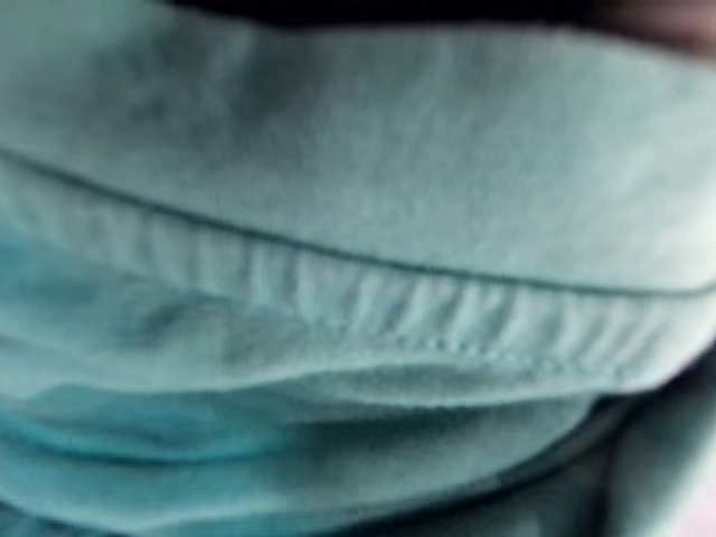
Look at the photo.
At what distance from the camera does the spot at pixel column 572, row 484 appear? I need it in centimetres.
7.4
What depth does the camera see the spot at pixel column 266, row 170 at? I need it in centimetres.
5.1
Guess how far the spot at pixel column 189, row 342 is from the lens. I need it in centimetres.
6.4
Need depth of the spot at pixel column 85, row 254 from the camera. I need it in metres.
0.059
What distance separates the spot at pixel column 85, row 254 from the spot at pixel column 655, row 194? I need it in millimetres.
92
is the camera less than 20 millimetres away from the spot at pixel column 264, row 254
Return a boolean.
false
